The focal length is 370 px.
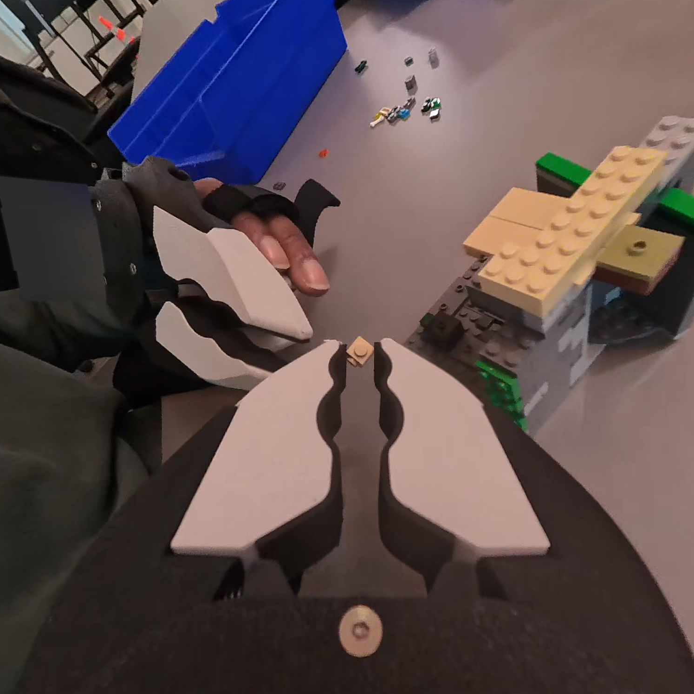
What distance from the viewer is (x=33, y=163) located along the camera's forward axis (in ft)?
3.43

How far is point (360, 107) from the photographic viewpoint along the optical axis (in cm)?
45.2

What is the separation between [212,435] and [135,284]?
0.448 ft

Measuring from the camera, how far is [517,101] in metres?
0.32

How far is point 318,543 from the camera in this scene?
0.231 feet

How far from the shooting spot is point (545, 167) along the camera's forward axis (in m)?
0.17

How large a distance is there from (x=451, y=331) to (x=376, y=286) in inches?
3.57

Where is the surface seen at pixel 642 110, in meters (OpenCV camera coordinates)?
(0.200, -0.158, 0.255)

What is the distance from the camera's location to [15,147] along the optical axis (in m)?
1.02

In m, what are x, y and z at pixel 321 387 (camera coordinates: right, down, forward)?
(-0.007, 0.012, 0.102)

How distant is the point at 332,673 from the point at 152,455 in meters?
0.31

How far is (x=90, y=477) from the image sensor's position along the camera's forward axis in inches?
9.91

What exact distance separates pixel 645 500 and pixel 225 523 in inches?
6.74

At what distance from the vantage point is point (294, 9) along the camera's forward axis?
46.4 cm

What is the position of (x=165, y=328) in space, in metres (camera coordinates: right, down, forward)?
(-0.089, -0.008, 0.188)

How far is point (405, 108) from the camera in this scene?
0.40 metres

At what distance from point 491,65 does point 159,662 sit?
47.2 centimetres

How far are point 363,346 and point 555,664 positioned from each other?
0.12m
